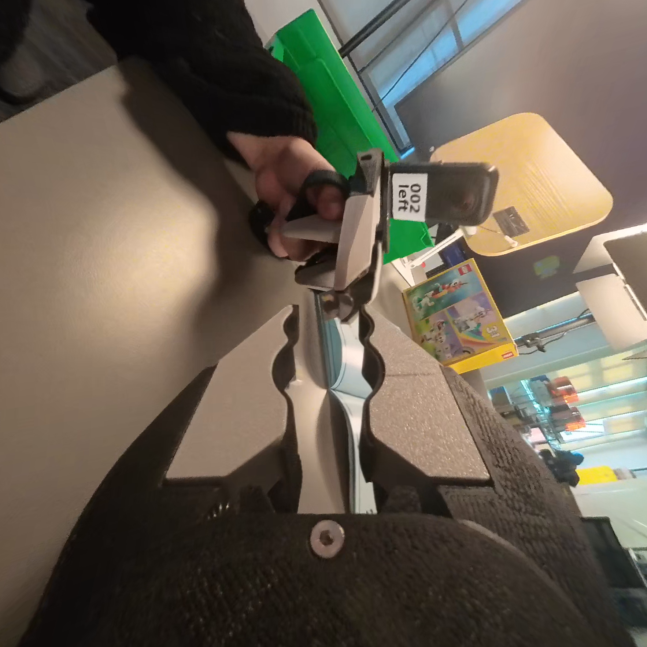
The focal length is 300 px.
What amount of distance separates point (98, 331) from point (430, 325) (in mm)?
486

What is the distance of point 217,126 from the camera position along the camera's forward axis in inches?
10.20

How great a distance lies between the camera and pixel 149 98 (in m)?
0.228

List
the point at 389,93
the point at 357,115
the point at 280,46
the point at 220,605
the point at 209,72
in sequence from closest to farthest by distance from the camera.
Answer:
the point at 220,605
the point at 209,72
the point at 280,46
the point at 357,115
the point at 389,93

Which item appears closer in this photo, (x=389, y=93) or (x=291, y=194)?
(x=291, y=194)

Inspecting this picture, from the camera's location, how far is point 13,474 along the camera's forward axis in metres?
0.095

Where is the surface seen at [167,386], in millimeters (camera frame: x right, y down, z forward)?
(-76, 32, 146)

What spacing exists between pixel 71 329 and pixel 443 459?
0.147 m

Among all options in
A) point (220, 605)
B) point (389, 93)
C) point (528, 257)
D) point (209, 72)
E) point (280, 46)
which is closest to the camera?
point (220, 605)

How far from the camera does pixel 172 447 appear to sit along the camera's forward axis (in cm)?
7.0

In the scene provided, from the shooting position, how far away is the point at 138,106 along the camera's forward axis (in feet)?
0.703

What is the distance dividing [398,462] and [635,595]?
519.5cm

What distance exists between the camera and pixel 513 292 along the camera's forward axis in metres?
2.059

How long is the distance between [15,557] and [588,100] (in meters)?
1.973

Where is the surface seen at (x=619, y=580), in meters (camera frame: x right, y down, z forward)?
(2.134, 1.857, 1.989)

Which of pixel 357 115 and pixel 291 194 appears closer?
pixel 291 194

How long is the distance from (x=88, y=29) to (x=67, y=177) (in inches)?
65.97

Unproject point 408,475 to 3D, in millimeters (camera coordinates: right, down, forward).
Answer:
(19, 34, 64)

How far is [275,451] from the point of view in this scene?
6.9 centimetres

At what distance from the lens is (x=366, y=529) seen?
5.0cm

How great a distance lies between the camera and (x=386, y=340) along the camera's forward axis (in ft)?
0.349

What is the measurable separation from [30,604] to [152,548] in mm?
79

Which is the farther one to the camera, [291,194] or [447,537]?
[291,194]
